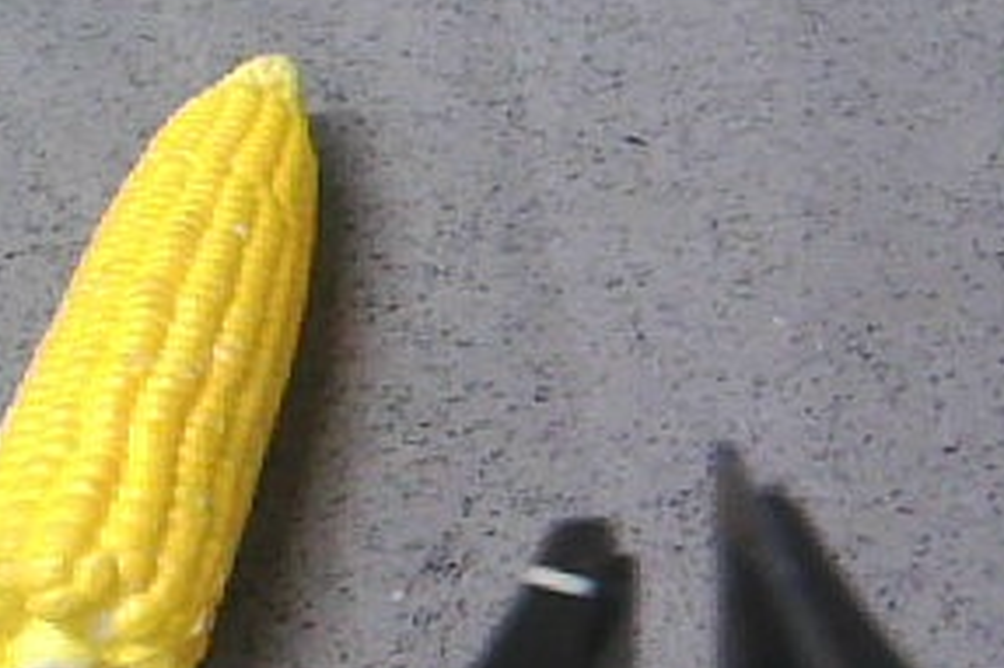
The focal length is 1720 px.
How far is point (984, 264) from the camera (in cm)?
38.9
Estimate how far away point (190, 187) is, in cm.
36.6
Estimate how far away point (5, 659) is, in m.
0.30
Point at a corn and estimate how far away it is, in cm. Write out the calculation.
Location: (96, 533)
Edges: (37, 353), (271, 425)
Span in the image = √((271 − 37)² + (425 − 353)²) = 245 px
Real span ≈ 4.6 cm
Depth = focal length × real span ÷ span in the image = 1720 × 4.6 ÷ 245 = 32.3 cm
